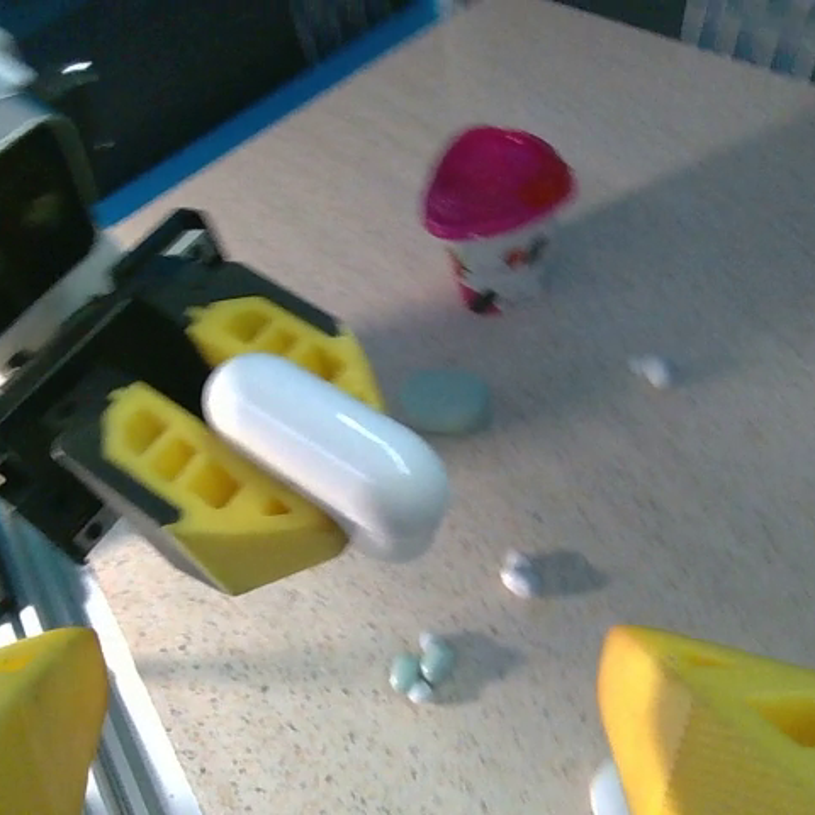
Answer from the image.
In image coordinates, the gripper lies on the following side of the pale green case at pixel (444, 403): left.
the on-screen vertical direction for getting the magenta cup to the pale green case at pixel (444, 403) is down
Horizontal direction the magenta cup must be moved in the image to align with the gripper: left.
